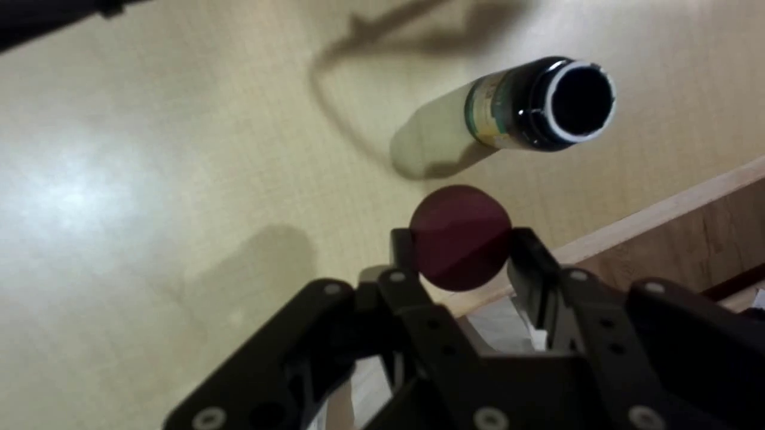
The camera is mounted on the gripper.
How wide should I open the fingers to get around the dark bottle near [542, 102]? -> 0.046 meters
